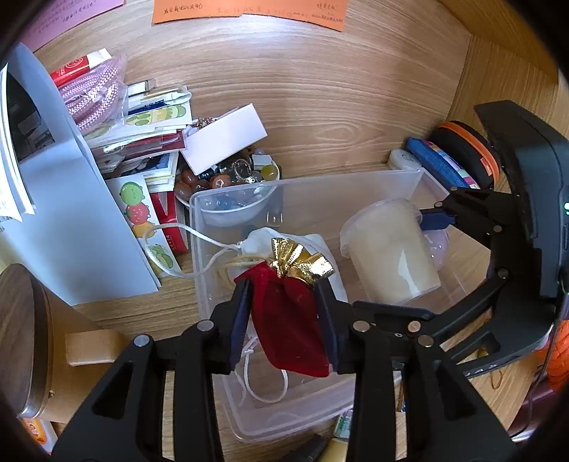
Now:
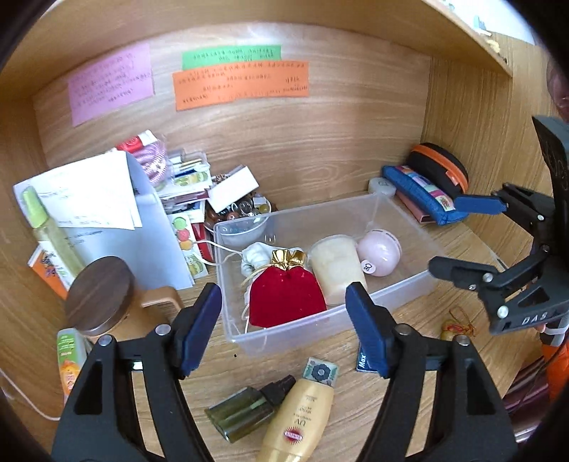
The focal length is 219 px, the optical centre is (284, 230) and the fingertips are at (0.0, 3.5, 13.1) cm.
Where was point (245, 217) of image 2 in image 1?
[240, 185]
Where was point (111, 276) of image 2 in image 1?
[14, 311]
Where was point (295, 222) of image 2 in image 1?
[311, 196]
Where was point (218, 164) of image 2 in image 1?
[205, 104]
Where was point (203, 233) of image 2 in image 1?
[173, 209]
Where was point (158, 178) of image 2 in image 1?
[99, 114]
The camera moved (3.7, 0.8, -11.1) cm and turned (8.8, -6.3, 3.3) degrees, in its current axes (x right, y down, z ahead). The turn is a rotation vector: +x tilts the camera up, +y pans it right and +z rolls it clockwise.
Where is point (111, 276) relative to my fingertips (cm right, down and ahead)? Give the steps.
In image 1: (14, 311)
Lens distortion: too large to triangulate
Estimated depth ≈ 15.1 cm
Right of the camera ≈ -15.9 cm
Down from the camera ≈ 4.2 cm
Offset = (right, down, depth) - fingertips = (-15.9, 4.2, 15.1) - (0.0, 3.5, 13.1) = (-15.9, 0.7, 2.0) cm
Would closing now pinch that exact spot? no
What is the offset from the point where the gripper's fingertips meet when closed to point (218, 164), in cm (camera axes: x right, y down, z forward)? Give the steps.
In image 1: (205, 104)
Lens distortion: too large to triangulate
Estimated depth ≈ 33.1 cm
Right of the camera ≈ -10.6 cm
Down from the camera ≈ -10.6 cm
Offset = (right, down, depth) - fingertips = (-10.6, -10.6, 33.1) - (0.0, 3.5, 13.1) = (-10.6, -14.1, 20.0) cm
Would closing now pinch that exact spot? no
